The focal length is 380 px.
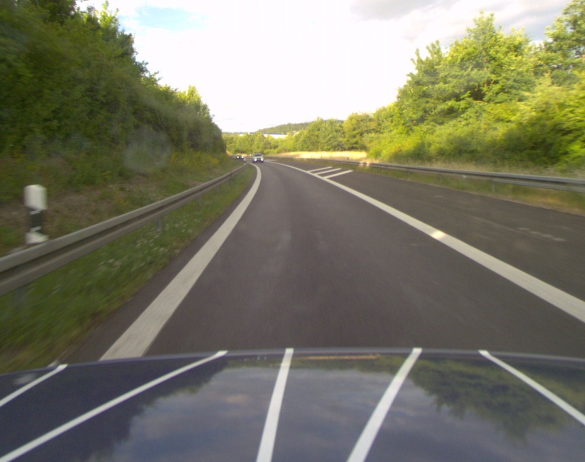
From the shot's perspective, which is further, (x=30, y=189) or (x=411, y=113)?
(x=411, y=113)

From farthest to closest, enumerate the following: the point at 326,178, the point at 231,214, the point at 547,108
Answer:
the point at 326,178 > the point at 547,108 > the point at 231,214

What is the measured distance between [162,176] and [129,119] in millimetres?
3210

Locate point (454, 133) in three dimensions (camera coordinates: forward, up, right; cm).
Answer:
(2461, 657, 1081)

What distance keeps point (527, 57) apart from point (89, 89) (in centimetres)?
2952

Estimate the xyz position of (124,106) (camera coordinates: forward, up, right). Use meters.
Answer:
(14.51, 4.98, -6.78)

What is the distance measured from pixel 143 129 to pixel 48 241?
13.0 meters

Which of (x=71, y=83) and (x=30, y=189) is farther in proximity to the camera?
(x=71, y=83)

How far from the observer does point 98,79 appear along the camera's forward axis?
1464 cm

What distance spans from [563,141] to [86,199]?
16.5 meters

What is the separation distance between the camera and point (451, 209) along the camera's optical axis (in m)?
10.4

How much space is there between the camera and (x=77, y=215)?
355 inches

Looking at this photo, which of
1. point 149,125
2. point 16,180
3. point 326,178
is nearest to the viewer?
point 16,180

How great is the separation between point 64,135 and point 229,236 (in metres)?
7.34

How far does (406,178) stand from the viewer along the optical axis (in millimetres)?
20177

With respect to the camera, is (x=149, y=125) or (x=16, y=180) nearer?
(x=16, y=180)

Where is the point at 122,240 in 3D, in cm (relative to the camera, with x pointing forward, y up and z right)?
(553, -11, -245)

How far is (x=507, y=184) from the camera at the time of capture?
11474mm

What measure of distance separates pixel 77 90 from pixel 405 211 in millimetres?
10607

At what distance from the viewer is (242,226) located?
362 inches

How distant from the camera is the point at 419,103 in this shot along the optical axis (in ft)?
106

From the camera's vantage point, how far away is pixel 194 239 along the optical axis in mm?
7817

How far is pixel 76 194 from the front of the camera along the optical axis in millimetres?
9775
